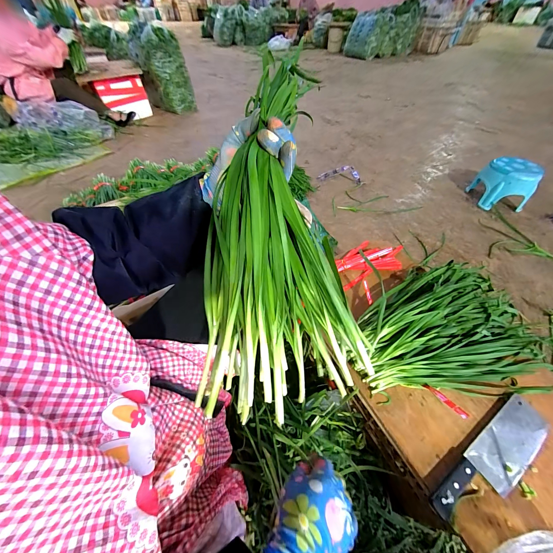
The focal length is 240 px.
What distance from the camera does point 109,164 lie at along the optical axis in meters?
1.708

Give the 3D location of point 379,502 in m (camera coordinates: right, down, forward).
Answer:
(0.223, 0.490, 0.518)

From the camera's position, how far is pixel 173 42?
1943 millimetres

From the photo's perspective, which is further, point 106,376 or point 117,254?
point 117,254

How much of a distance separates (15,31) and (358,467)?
116.48 inches

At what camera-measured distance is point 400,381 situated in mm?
461

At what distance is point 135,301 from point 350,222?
1.052 metres

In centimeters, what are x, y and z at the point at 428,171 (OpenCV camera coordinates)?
(99.6, -68.6, 156.2)

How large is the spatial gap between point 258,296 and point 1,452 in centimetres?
18.4

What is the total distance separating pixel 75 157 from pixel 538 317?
2799mm

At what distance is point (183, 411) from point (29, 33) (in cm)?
268.7

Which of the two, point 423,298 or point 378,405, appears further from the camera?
point 423,298

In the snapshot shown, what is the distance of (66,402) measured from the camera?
0.652 ft

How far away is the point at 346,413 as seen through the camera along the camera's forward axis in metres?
0.554

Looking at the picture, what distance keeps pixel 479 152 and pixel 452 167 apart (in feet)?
0.978

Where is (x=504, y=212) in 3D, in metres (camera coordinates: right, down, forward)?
(1.191, -0.335, 1.249)

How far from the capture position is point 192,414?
0.364 meters

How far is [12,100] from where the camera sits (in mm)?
1731

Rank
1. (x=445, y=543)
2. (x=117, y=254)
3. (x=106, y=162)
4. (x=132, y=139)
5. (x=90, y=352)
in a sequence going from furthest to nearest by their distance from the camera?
(x=132, y=139) > (x=106, y=162) > (x=445, y=543) > (x=117, y=254) > (x=90, y=352)

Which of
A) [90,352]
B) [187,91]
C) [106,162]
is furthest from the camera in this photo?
[187,91]

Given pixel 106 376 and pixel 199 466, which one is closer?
pixel 106 376

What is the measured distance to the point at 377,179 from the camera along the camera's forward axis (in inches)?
58.43

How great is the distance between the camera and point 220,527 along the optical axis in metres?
0.305
